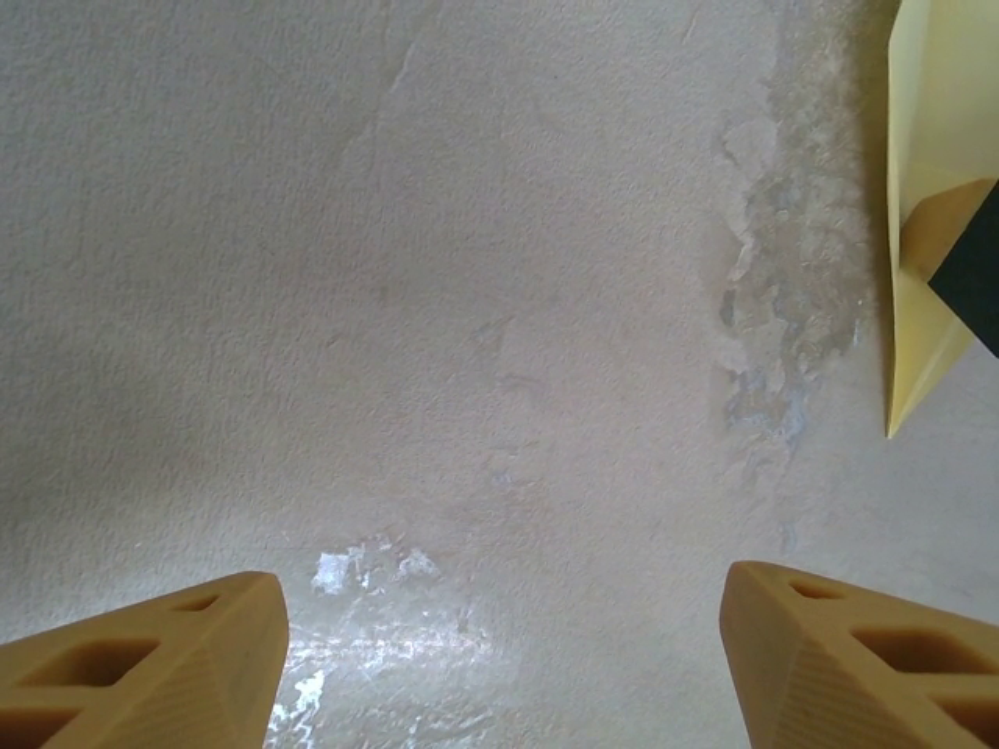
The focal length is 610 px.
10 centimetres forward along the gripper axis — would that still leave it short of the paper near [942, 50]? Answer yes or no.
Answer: yes
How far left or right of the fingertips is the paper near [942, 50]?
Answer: 16.4 centimetres to the right
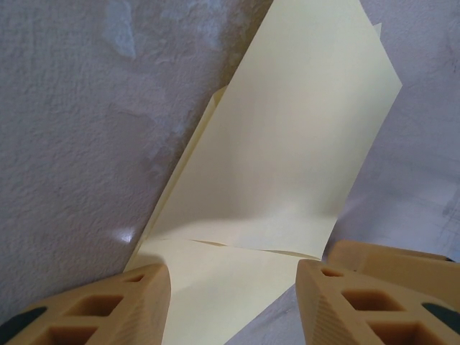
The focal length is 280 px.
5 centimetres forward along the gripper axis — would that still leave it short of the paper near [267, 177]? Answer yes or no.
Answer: no
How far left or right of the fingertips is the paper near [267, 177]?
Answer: 1.5 centimetres to the right
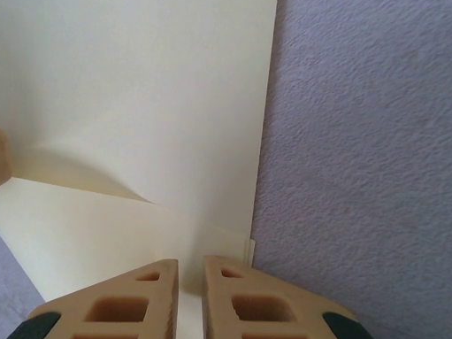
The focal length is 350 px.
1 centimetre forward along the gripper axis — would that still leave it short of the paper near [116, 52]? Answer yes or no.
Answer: yes
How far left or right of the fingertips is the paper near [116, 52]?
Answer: 2.2 centimetres to the left
